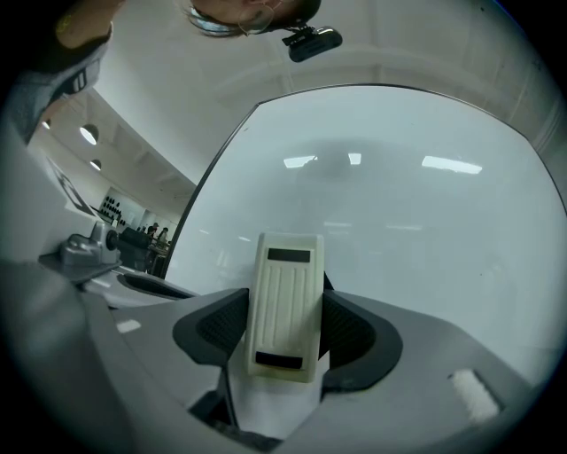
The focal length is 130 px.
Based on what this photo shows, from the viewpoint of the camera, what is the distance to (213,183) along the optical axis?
0.30m

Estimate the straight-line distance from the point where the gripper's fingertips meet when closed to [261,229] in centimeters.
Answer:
11.0

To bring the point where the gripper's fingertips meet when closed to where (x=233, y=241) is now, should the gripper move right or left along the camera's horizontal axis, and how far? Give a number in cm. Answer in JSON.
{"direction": "left", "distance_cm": 7.8}

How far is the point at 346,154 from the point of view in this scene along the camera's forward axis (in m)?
0.20

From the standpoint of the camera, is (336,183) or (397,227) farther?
(336,183)

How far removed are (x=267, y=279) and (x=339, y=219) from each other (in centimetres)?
12.3

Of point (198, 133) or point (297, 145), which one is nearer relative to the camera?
point (297, 145)

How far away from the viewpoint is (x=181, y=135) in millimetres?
1582

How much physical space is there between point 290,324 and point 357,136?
30.4 cm

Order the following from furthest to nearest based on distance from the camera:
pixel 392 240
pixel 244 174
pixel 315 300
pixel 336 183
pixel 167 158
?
1. pixel 167 158
2. pixel 244 174
3. pixel 336 183
4. pixel 392 240
5. pixel 315 300

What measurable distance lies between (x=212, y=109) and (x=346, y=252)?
2.84 meters

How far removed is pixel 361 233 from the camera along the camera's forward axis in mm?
151

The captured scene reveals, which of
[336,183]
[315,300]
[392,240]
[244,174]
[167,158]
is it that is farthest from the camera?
[167,158]

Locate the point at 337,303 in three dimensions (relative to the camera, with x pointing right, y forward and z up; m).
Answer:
(0.033, 0.074, -0.050)

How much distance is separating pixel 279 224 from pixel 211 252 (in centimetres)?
13.4

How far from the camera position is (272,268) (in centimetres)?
9.5

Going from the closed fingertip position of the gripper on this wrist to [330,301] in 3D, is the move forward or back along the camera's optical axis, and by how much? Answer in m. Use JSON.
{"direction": "back", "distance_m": 0.026}

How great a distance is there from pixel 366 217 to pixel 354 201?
2.7 cm

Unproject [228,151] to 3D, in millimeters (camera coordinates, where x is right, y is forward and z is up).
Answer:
(-163, 340, 212)

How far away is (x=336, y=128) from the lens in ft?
0.78

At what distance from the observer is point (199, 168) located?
2.16 metres

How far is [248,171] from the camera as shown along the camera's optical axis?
0.27 metres

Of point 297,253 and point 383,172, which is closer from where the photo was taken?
point 297,253

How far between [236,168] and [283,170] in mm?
128

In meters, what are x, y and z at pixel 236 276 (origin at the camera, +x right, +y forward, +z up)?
(-0.073, 0.188, -0.077)

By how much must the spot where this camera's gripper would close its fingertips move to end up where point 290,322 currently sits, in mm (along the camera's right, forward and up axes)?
(10, -28, -13)

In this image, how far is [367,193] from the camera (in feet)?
0.55
